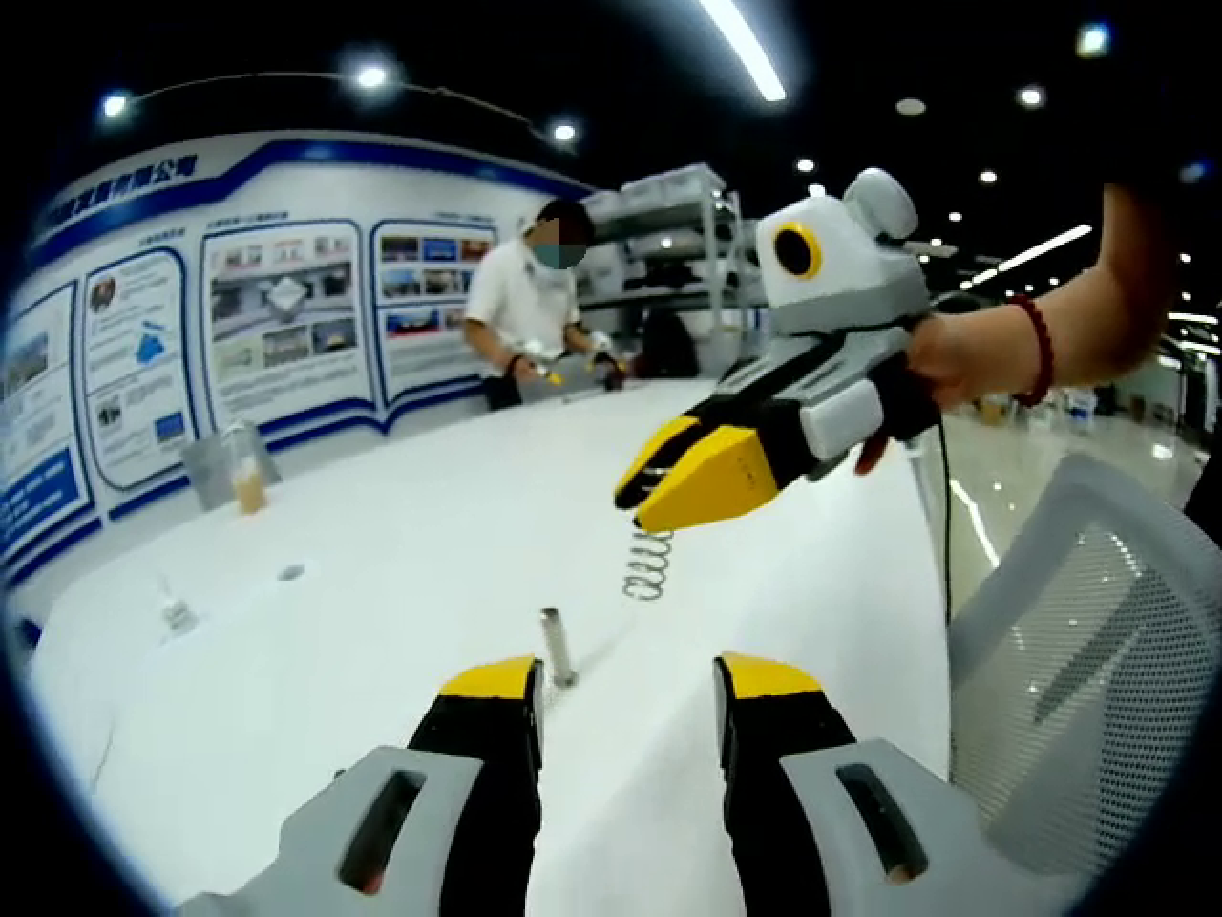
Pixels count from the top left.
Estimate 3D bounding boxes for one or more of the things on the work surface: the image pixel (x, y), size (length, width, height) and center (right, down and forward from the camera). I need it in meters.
- metal cylinder: [562, 673], [0.015, 0.005, 0.057], [-0.032, 0.116, 0.219] m

